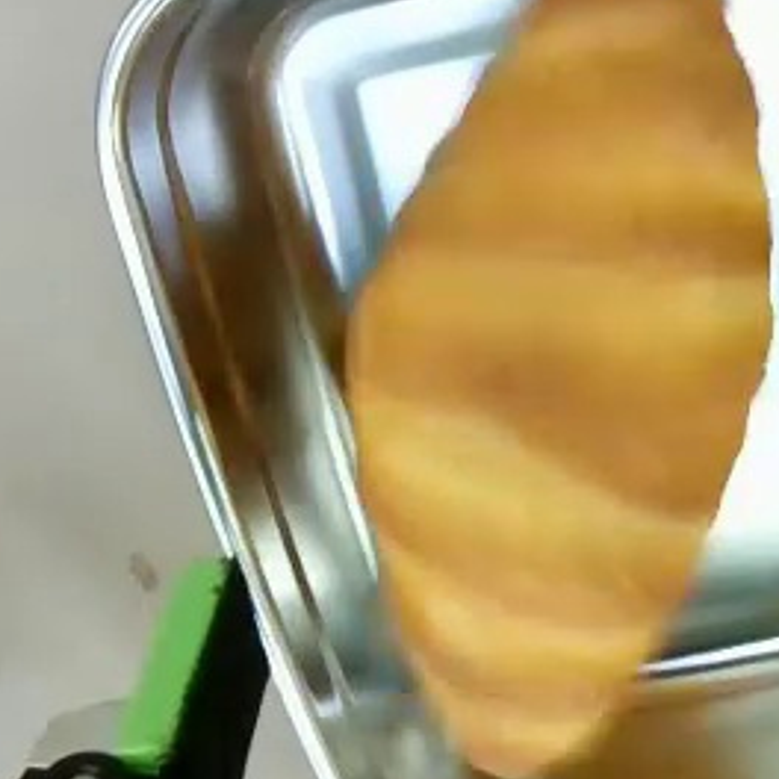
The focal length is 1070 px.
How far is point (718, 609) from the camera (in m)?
0.228
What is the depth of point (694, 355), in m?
0.163
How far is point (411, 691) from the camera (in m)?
0.228
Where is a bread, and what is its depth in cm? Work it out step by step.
Position in the image: (562, 326)
Endpoints: (372, 275), (745, 415)
Apparent size = sqrt((745 - 372)^2 + (415 - 275)^2) = 398 px
True size ≈ 6.4 cm
Depth = focal length * true size / apparent size = 1070 * 6.4 / 398 = 17.2 cm
